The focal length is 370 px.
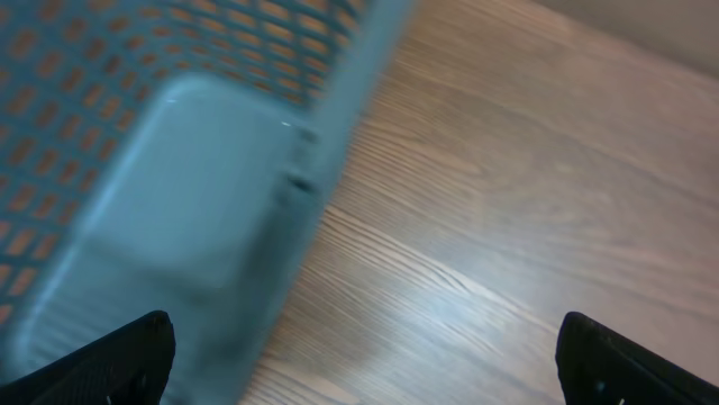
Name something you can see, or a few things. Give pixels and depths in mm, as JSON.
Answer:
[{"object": "blurred basket", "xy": [192, 214], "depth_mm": 387}]

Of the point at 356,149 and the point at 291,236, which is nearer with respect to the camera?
the point at 291,236

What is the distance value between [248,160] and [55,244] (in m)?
0.206

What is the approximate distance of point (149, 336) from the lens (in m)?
0.083

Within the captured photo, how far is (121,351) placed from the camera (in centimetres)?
7.4

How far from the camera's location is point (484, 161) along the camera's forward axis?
1.422ft

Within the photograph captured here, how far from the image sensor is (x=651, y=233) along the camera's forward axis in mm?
413

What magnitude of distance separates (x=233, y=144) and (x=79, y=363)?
0.367 m

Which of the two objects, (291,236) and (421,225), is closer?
(291,236)

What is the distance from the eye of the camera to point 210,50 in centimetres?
37.5

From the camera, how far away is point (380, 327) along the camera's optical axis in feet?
1.262

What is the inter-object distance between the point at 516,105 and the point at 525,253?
0.185 meters

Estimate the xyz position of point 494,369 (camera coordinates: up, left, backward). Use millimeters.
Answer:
(-170, -137, -375)

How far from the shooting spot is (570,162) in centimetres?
43.4

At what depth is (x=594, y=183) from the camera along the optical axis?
0.427 metres

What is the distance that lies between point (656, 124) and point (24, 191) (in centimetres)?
67.7

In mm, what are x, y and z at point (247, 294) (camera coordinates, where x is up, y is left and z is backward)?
(-31, 39, -125)

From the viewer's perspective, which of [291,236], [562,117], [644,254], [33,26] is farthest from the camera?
[562,117]
